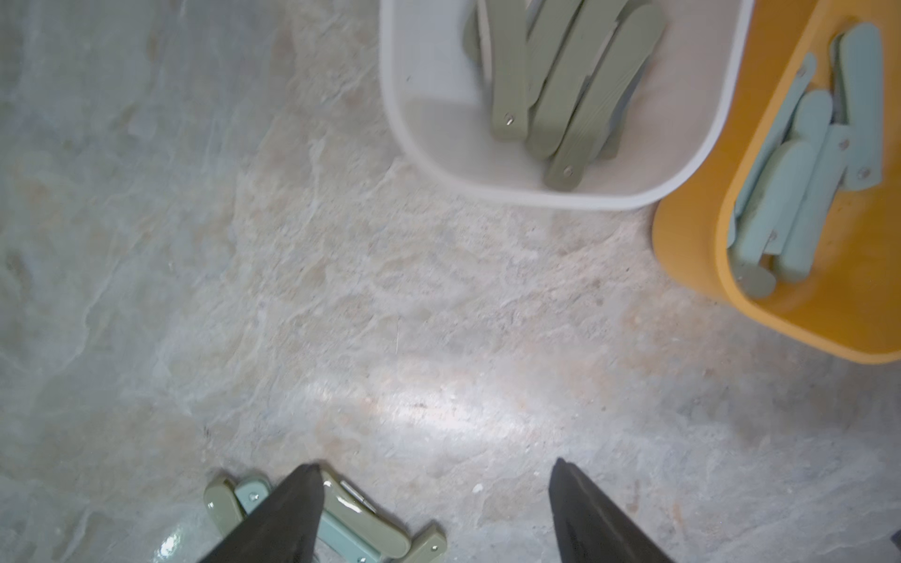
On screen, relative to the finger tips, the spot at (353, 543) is lower.
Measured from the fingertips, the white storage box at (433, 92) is 19.2 cm away.
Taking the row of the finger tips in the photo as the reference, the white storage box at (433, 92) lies above it.
